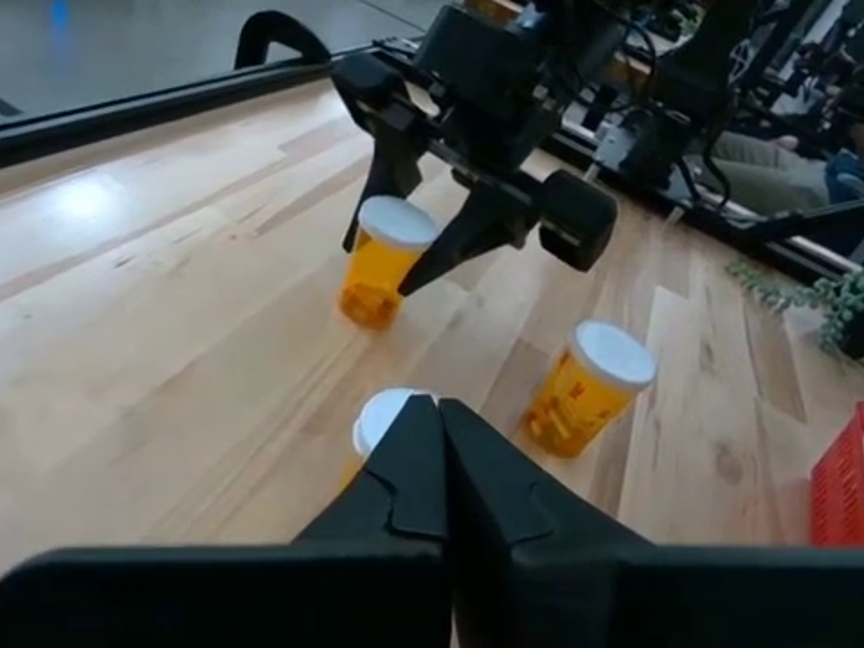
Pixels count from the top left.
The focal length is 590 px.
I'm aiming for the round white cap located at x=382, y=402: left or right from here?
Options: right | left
left
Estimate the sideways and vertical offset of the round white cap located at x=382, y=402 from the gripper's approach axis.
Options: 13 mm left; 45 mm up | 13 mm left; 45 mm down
13 mm left; 45 mm down
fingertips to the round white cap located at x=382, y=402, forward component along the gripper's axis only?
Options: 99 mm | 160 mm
99 mm
